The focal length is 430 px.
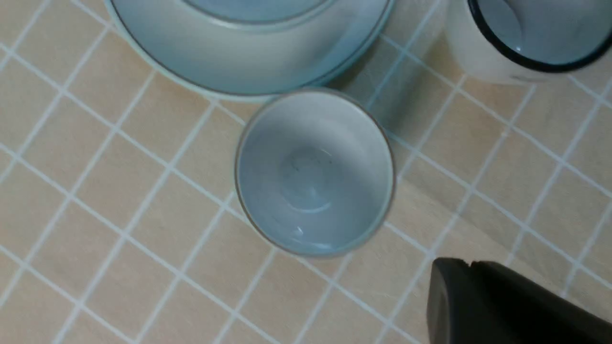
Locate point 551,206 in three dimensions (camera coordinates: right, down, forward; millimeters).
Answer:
(150, 18, 267)

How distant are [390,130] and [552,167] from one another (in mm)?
103

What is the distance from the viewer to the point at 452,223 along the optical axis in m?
0.26

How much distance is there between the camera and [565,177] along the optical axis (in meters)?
0.27

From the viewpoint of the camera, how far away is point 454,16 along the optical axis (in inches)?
8.59

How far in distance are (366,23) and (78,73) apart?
0.579 ft

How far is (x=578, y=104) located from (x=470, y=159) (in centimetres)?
7.9

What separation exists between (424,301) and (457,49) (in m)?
0.15

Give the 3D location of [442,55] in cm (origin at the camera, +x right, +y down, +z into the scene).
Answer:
(8.5, -7.7, 27.2)

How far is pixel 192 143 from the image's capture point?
263 millimetres

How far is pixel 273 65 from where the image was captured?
26.0 centimetres

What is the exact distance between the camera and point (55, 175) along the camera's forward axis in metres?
0.26

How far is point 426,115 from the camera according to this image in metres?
0.27

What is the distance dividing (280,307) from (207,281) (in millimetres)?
46

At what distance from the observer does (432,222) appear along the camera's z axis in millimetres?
263

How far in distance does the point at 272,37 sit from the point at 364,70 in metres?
0.06

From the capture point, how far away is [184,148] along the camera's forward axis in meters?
0.26

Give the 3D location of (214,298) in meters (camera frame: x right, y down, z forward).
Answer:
(-0.055, 0.072, 0.257)
